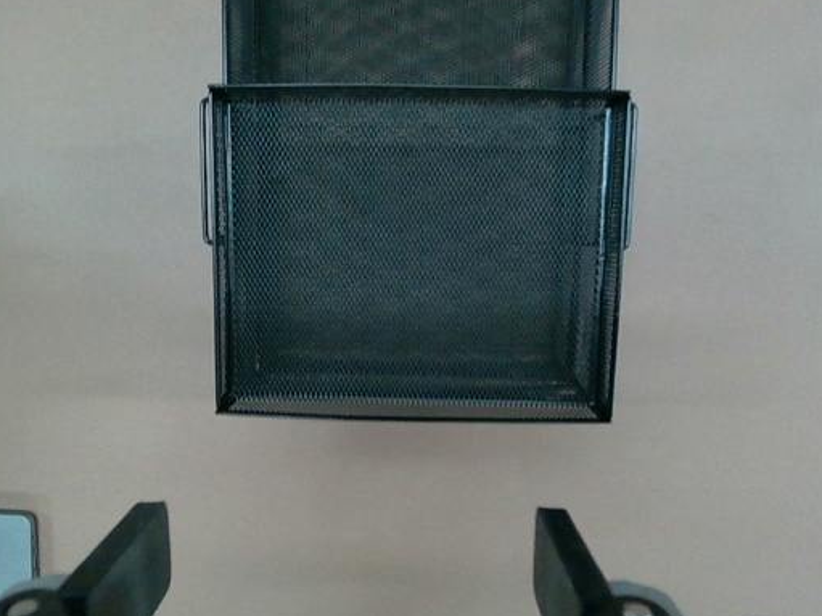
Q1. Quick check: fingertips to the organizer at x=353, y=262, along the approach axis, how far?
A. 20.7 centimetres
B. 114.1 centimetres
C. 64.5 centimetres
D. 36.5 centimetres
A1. D

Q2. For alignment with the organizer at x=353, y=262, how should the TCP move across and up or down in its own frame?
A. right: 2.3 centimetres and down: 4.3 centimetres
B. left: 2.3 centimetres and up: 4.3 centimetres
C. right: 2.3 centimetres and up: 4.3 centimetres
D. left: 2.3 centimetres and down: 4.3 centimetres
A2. B

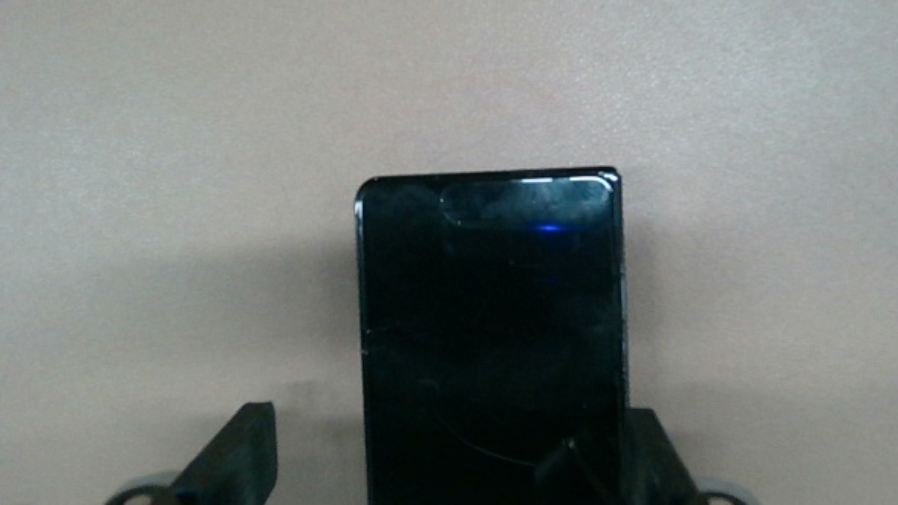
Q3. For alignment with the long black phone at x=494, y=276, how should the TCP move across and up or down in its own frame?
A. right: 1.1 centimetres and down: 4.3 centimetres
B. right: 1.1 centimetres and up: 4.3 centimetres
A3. B

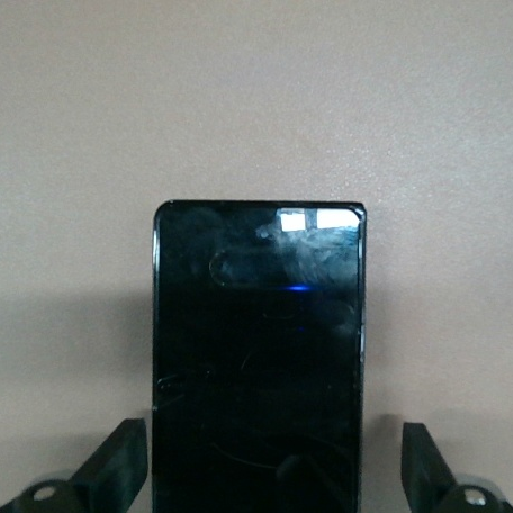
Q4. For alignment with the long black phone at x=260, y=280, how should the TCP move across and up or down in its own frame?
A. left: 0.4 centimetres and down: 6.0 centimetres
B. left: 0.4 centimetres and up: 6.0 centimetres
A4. B

